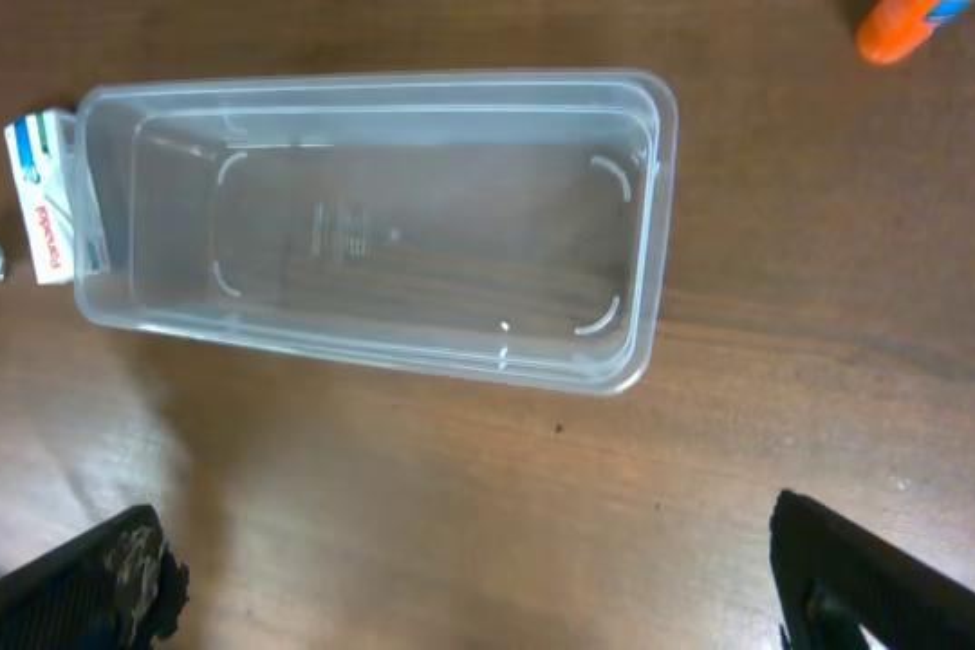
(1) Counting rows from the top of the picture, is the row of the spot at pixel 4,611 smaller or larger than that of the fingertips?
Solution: Larger.
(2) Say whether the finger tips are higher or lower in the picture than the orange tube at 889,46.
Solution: Lower.
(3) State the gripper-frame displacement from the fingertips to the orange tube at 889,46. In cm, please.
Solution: Right by 20.7 cm, then up by 7.7 cm, then forward by 23.2 cm.
